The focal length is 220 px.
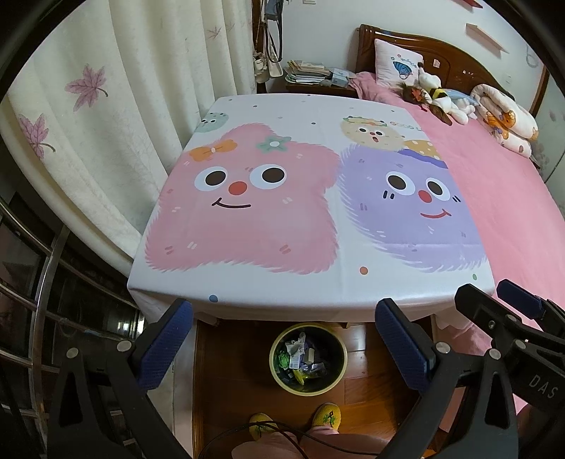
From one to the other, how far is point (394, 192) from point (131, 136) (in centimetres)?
47.7

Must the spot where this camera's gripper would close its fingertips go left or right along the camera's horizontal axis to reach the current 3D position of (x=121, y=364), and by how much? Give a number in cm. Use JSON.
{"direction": "left", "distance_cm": 5.7}

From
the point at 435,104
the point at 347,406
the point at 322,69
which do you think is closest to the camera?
the point at 347,406

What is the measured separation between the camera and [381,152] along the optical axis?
0.43 m

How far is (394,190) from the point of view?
36.9cm

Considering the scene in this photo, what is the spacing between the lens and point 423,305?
0.888 feet

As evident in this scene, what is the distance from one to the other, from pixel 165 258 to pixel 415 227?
1.378ft

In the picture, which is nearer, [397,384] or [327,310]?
[327,310]

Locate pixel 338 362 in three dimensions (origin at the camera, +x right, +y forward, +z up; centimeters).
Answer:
(18.1, 61.1, -40.6)

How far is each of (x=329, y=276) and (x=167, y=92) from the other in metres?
0.53

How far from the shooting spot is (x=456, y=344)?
1.362 feet

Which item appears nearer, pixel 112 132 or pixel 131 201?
pixel 112 132

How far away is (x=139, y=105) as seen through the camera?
0.28 meters

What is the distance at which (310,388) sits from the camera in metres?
0.59

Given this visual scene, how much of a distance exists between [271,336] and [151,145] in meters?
0.80

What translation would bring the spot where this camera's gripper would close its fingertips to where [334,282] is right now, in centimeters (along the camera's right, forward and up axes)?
(7.1, 15.5, -2.6)

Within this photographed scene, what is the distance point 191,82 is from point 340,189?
1.486 ft

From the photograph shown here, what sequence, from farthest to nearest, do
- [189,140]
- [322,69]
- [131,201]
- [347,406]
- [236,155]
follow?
[322,69] > [347,406] > [189,140] > [236,155] > [131,201]

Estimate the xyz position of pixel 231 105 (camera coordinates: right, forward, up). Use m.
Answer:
(-0.158, 0.571, 0.413)

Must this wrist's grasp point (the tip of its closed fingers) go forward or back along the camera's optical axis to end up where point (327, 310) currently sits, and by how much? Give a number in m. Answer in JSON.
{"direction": "forward", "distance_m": 0.146}

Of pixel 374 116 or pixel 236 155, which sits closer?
pixel 236 155

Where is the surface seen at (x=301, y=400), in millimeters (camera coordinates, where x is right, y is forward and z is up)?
(75, 699, -653)

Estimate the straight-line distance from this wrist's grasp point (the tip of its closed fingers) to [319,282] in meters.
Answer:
0.17

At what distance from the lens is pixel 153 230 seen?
33.8 centimetres

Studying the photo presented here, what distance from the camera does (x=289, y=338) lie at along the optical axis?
0.72 m

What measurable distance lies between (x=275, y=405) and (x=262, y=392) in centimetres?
7.8

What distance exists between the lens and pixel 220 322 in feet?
2.83
